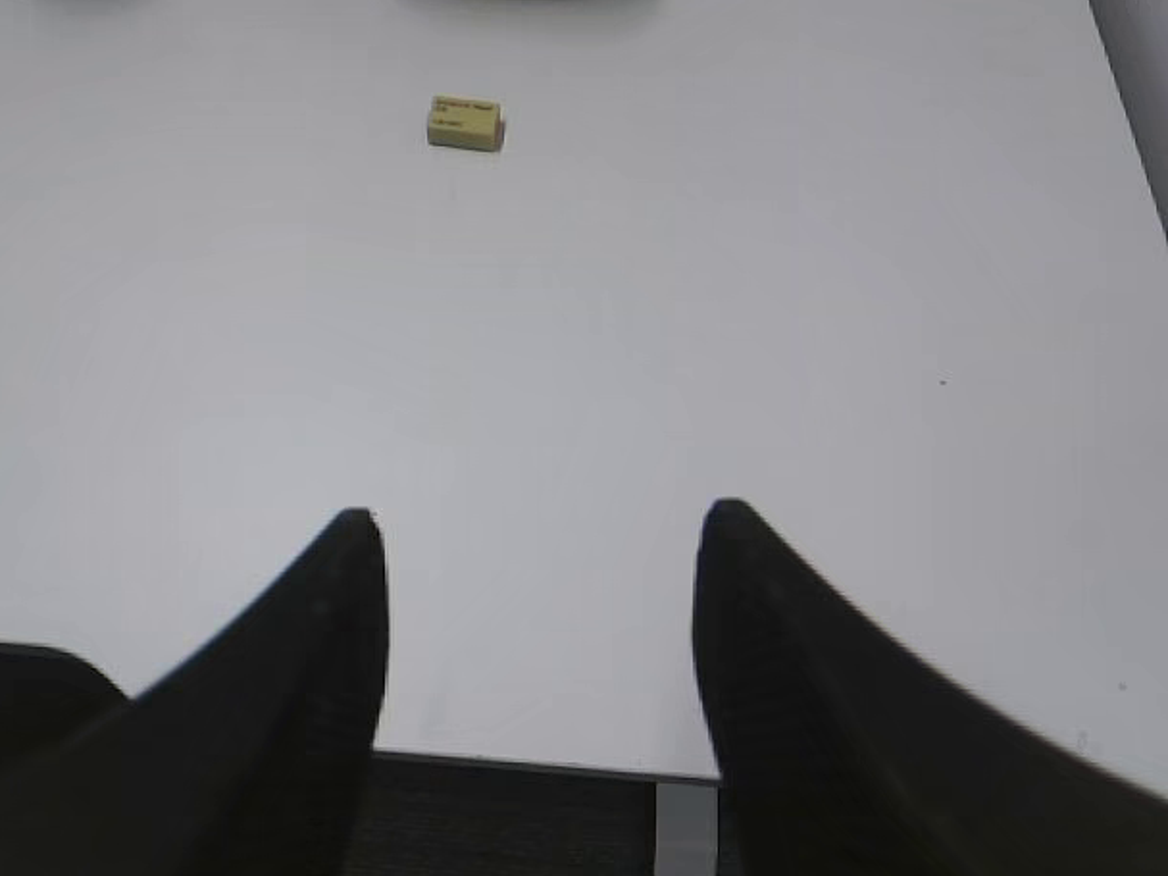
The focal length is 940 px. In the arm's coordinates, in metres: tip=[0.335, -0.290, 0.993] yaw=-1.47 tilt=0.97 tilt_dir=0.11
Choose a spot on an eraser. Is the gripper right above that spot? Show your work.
Eraser: pixel (460, 122)
Where the gripper would land: (545, 803)
Offset right in the picture ≈ -0.036 m
Offset up in the picture ≈ 0.286 m
Picture right, in the arm's axes = (cos(yaw), sin(yaw)) = (cos(-1.47), sin(-1.47)) = (0.101, -0.995)
Picture up, in the arm's axes = (-sin(yaw), cos(yaw)) = (0.995, 0.101)
Move = offset right · picture right + offset up · picture up = -0.036 · (0.101, -0.995) + 0.286 · (0.995, 0.101) = (0.281, 0.065) m
Goal = tip + move = (0.335, -0.290) + (0.281, 0.065) = (0.616, -0.225) m
Length of the move = √(0.281² + 0.065²) = 0.288 m
Lined up (within 0.02 m)? 0.288 ≥ 0.02, so no
